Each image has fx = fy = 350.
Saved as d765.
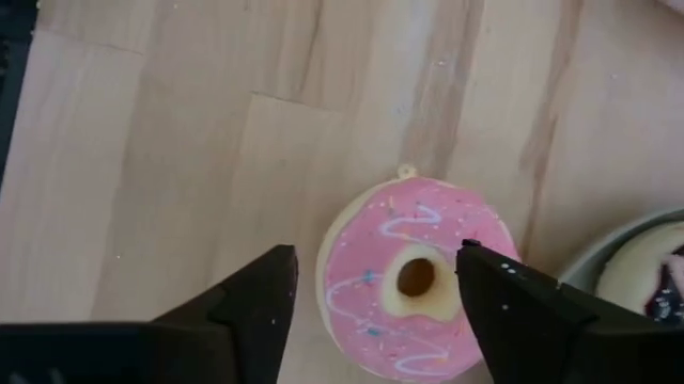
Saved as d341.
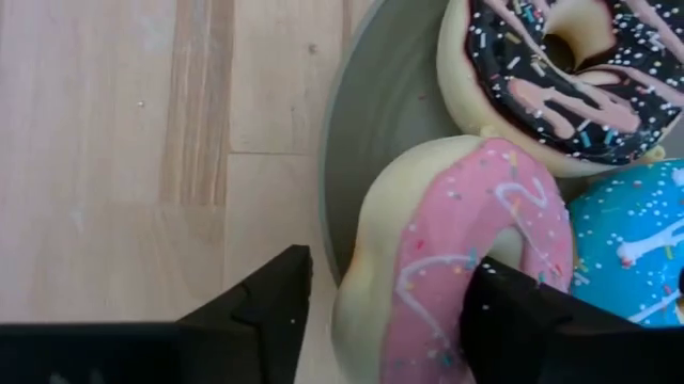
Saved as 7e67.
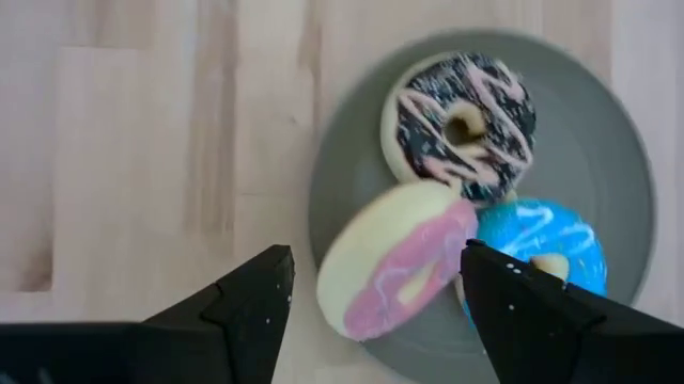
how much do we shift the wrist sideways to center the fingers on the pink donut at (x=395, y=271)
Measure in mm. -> 10 right
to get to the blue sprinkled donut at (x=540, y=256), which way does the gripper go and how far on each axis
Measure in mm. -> 84 right / 32 down / 51 forward
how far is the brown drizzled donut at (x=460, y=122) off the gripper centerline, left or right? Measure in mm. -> 48 right
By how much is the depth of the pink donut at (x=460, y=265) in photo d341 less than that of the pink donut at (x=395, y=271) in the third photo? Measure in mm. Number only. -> 65
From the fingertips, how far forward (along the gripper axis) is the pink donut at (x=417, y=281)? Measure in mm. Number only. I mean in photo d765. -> 17
